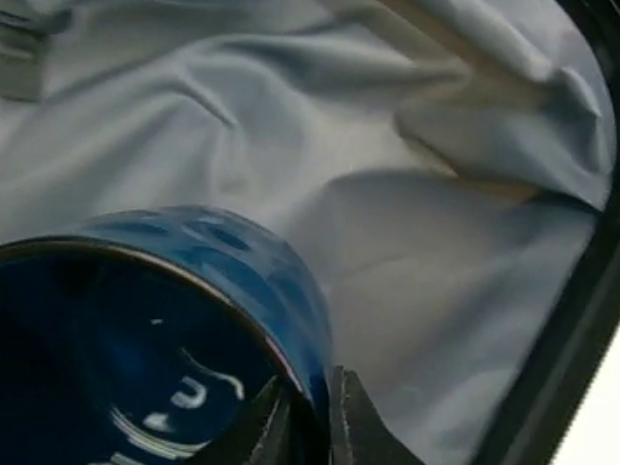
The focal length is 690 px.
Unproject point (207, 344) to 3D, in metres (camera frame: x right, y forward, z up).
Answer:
(-0.028, 0.187, -0.031)

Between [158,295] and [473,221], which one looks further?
[473,221]

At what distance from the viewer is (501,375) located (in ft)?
0.65

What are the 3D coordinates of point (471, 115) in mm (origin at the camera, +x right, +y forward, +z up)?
(63, 270, 45)

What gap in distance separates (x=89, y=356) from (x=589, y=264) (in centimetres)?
14.9

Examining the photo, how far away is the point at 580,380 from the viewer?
18.5cm

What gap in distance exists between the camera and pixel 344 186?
293mm

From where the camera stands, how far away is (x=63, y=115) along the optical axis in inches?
10.50

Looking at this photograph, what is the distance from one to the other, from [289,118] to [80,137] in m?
0.08

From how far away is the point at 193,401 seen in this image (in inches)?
7.37

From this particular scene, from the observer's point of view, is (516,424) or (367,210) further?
(367,210)

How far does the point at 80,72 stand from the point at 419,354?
16.6 cm

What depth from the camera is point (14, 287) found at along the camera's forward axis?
158 millimetres

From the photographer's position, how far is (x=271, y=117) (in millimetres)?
281

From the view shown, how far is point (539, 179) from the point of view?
24.5cm

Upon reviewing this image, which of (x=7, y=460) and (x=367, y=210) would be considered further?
(x=367, y=210)

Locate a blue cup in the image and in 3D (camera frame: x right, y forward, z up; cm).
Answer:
(75,394), at (-6.0, 17.4, -4.2)

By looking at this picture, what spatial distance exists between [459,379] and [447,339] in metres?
0.02
